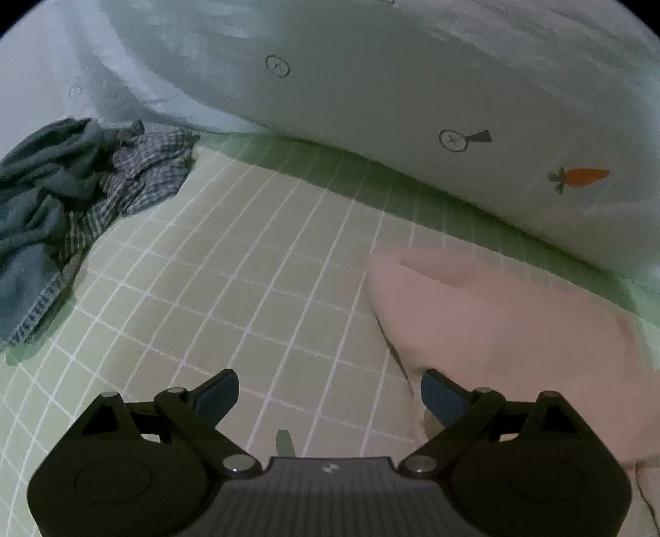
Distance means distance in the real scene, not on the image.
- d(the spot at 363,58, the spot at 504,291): 265 millimeters
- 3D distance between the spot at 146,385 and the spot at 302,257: 184 millimeters
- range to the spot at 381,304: 262 millimeters
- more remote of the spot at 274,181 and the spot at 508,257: the spot at 274,181
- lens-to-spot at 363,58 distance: 207 millimeters
